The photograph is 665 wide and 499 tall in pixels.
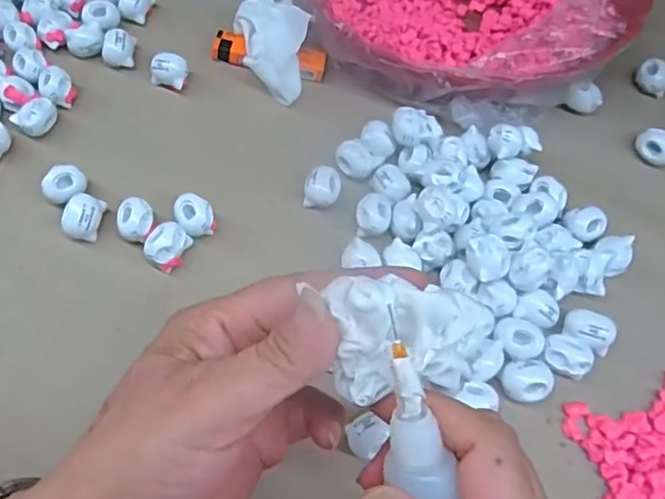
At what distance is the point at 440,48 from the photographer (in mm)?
417

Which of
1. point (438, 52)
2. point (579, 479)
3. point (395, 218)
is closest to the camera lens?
point (579, 479)

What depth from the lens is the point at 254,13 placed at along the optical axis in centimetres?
42.0

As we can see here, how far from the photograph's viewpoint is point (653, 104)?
476mm

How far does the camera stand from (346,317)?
0.207 meters

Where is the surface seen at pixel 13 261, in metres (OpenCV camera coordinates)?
(-0.185, 0.007, 0.341)

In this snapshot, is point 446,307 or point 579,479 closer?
point 446,307

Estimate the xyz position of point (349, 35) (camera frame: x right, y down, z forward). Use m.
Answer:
(0.010, -0.139, 0.400)

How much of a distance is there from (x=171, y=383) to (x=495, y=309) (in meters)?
0.211

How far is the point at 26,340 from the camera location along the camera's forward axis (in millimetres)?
329

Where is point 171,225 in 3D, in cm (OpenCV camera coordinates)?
(-9.2, -1.3, 34.3)

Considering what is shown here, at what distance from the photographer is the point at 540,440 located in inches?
13.54

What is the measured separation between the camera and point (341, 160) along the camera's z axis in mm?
394

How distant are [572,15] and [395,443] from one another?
0.348 meters

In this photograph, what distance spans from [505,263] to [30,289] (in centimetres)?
26.7

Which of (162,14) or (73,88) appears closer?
(73,88)

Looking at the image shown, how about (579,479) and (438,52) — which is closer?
(579,479)

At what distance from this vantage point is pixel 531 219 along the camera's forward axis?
36.8 centimetres

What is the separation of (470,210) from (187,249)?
0.172 meters

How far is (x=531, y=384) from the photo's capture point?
13.36 inches

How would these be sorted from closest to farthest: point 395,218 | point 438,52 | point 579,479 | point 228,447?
point 228,447, point 579,479, point 395,218, point 438,52

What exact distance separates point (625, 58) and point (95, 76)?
0.390 meters

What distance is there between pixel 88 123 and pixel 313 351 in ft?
0.893
